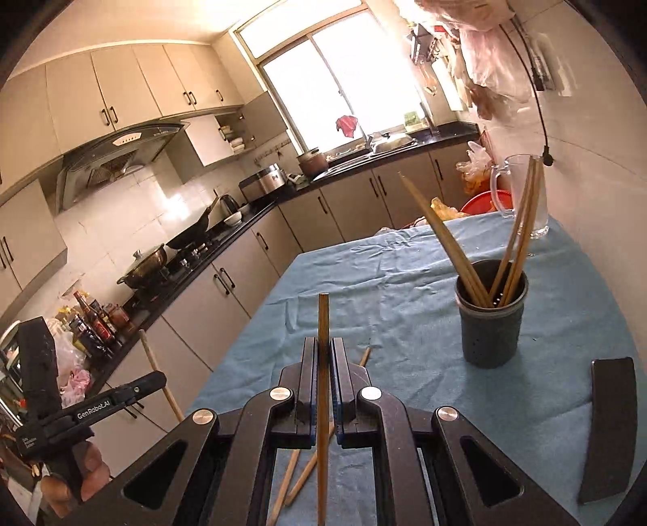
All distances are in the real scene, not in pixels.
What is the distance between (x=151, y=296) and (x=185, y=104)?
1.315 m

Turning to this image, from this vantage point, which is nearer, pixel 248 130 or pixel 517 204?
pixel 517 204

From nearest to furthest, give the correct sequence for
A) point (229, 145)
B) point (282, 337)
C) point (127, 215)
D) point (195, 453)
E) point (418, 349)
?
1. point (195, 453)
2. point (418, 349)
3. point (282, 337)
4. point (127, 215)
5. point (229, 145)

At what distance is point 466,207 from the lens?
821 mm

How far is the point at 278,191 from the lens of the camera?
1.735 m

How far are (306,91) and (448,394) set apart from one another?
2270 mm

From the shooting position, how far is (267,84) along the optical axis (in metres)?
1.691

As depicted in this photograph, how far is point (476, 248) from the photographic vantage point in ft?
1.327

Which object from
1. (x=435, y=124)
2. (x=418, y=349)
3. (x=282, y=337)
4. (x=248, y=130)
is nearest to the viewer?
(x=418, y=349)

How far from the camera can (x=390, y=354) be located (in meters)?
0.317

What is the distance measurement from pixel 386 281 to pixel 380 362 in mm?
181

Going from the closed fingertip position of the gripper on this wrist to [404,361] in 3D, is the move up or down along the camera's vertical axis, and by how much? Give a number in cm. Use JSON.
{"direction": "down", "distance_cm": 6.8}

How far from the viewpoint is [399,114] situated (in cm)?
154.9

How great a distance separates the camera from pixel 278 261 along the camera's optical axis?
5.391 ft

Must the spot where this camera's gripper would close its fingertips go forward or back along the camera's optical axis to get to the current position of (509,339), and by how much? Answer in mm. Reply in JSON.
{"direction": "forward", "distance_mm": 67}

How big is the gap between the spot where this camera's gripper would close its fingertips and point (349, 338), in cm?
25.8

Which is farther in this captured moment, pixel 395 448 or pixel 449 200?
pixel 449 200

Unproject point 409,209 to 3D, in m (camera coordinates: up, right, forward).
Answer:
(0.437, 0.560, 1.427)

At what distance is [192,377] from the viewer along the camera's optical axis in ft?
3.157

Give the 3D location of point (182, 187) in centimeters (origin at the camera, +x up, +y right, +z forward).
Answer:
(71.8, -105.3, 162.0)

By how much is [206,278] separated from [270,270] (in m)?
0.502

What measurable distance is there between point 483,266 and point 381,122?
1904 millimetres

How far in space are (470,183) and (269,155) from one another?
1727 millimetres

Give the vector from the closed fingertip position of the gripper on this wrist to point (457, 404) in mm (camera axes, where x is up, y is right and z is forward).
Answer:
(-97, 149, 84)

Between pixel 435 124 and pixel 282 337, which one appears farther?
pixel 435 124

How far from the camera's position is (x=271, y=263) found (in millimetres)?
1578

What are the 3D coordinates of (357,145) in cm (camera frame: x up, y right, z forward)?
(112.7, 32.6, 184.4)
